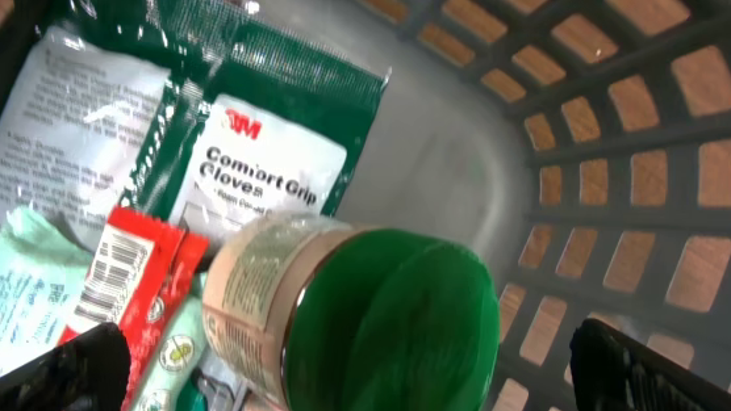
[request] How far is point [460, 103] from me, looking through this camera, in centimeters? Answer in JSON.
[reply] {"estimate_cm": 20.3}
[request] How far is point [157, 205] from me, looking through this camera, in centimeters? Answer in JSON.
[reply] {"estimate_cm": 16.7}
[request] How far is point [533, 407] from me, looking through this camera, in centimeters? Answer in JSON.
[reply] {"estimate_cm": 15.6}
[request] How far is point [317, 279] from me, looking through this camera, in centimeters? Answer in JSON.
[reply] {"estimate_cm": 10.3}
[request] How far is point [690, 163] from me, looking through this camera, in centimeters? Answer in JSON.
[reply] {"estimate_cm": 13.6}
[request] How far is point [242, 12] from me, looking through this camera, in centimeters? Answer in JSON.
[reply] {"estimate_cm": 18.0}
